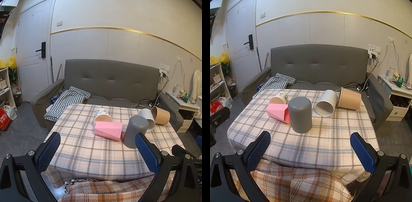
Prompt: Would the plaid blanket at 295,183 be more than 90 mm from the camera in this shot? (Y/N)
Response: Y

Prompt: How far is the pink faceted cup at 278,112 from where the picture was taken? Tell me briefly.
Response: 309 mm.

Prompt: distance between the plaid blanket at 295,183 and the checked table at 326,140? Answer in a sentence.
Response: It's about 161 mm.

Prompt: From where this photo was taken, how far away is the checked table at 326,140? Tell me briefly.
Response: Roughly 272 mm.

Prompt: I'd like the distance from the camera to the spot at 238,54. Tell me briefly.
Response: Close to 1199 mm.

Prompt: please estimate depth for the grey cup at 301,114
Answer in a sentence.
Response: The camera is 253 mm from the grey cup at 301,114.

